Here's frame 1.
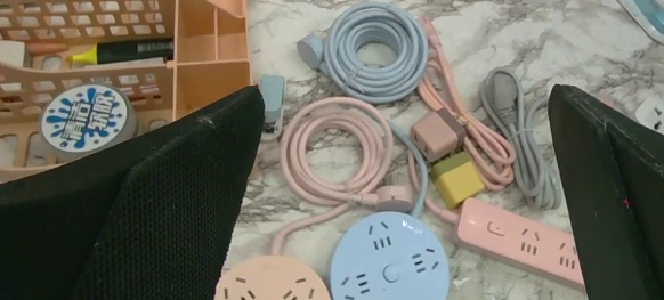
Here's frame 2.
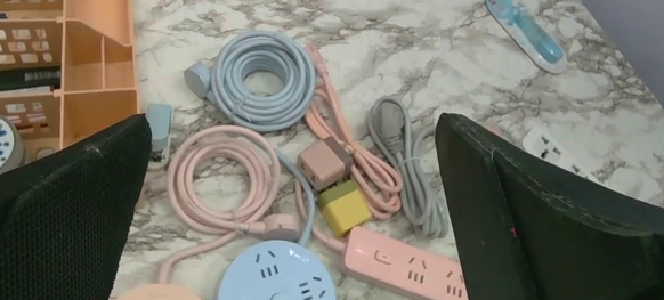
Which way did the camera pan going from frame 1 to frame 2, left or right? right
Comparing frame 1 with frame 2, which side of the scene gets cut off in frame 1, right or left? right
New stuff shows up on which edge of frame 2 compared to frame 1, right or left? right
